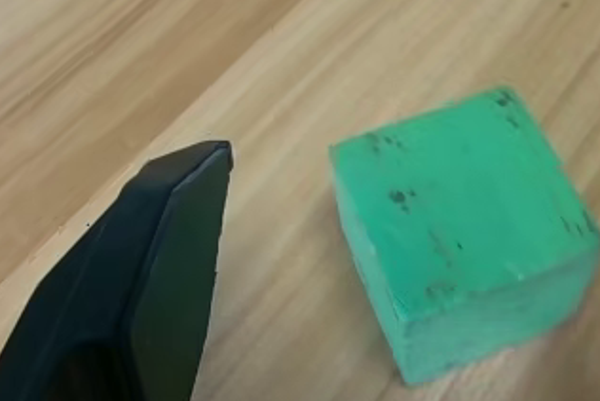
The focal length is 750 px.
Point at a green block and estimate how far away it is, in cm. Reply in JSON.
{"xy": [462, 229], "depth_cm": 13.5}
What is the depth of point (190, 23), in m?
0.22
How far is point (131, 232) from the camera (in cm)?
9.0
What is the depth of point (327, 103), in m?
0.20
